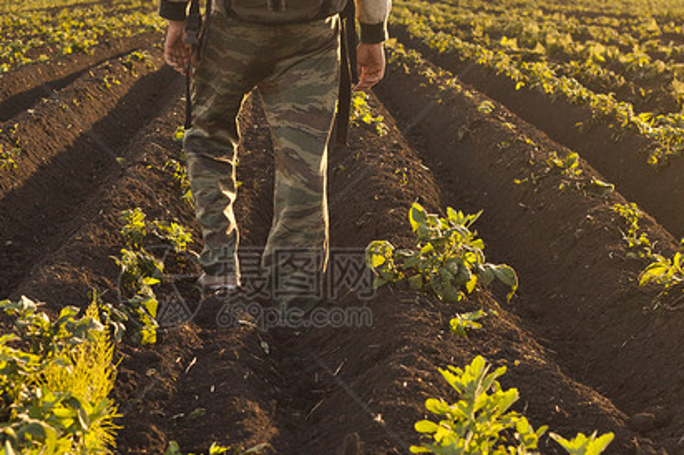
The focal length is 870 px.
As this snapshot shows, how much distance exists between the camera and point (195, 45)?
443 cm

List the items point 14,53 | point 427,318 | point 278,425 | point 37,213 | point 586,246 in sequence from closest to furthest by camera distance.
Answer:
point 278,425
point 427,318
point 586,246
point 37,213
point 14,53

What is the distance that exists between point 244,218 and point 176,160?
1487 millimetres

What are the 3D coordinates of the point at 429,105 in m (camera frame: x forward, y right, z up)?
(11.58, 1.09, 1.55)

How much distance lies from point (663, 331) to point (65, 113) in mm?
7034

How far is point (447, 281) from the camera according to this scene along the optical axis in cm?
487

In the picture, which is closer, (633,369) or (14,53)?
(633,369)

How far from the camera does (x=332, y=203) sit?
24.8 feet

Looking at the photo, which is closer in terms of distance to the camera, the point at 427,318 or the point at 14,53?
the point at 427,318

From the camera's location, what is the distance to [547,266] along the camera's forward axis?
20.6 feet

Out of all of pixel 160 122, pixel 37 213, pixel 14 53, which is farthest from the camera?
pixel 14 53

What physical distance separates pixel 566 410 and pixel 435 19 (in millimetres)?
19465

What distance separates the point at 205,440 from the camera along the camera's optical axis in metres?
3.59

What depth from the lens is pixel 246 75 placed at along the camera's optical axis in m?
4.49

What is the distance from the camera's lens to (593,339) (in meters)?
5.12

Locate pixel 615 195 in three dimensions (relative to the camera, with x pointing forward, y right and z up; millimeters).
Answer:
(6829, 2019, 229)

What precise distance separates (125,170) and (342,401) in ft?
14.0

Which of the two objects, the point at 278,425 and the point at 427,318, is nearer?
the point at 278,425

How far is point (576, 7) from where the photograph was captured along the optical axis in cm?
2891

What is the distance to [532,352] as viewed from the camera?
14.9 ft

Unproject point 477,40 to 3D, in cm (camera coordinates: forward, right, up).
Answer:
(1843, 269, 375)

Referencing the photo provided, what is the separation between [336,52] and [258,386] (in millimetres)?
1754

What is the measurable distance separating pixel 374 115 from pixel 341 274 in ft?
14.7
